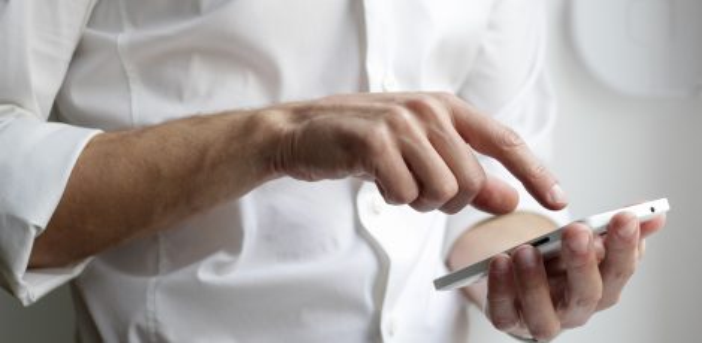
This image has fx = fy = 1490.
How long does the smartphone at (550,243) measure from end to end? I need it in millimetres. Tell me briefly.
135 millimetres end to end.

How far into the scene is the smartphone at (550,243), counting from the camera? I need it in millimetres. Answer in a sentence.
I'd estimate 819 millimetres.

